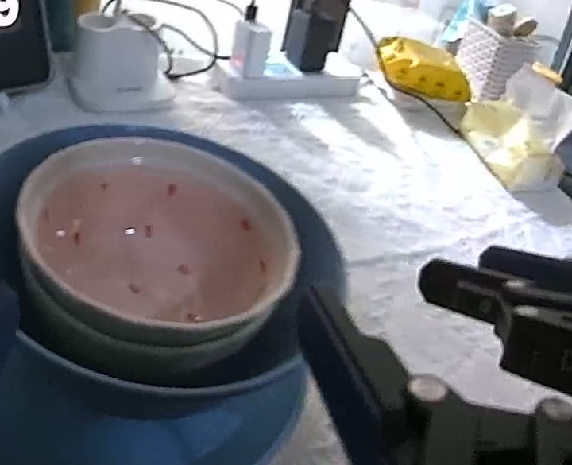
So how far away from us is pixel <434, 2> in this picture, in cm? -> Looks like 237.1 centimeters.
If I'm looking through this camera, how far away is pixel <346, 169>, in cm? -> Approximately 46.8 centimeters.
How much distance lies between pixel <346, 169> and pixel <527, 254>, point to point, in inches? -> Around 10.6 inches.
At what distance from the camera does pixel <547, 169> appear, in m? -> 0.512 meters.
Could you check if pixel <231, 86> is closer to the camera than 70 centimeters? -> yes
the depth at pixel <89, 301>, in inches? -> Looks like 6.1 inches.
